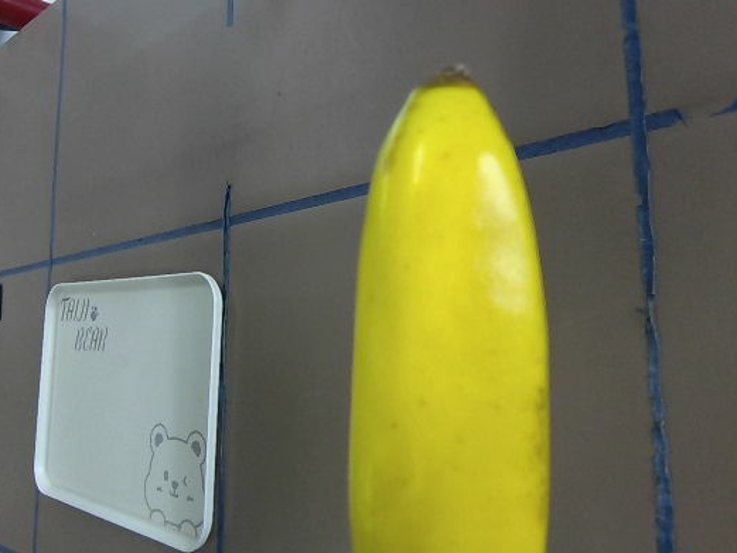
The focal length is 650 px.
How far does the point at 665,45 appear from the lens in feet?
1.236

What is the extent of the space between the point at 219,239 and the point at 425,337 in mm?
571

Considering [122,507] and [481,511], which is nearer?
[481,511]

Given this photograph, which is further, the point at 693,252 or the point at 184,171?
the point at 184,171

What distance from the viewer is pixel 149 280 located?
0.728 metres

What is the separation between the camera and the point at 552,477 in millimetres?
401

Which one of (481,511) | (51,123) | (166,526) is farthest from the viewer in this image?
(51,123)

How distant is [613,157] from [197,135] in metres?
0.457

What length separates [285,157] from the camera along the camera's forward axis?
23.57 inches

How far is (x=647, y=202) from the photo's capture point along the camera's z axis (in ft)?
1.235

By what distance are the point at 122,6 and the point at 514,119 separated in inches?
24.55

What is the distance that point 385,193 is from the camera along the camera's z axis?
0.121 meters

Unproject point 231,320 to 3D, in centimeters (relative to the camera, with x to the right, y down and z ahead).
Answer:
(-13.2, 4.2, 63.1)

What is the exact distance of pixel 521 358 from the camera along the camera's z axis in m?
0.108

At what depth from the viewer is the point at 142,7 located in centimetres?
80.5

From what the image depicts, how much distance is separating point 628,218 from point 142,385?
54.7cm

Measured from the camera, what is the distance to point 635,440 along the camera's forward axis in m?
0.370

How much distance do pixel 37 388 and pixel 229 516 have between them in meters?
0.448

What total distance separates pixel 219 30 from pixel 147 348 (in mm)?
350

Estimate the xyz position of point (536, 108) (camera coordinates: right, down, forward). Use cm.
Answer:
(11.1, -11.1, 43.0)

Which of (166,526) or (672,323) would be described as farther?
(166,526)

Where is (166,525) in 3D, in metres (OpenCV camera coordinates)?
(-0.204, 0.252, 0.667)

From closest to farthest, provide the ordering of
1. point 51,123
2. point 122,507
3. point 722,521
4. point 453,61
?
point 722,521 → point 453,61 → point 122,507 → point 51,123
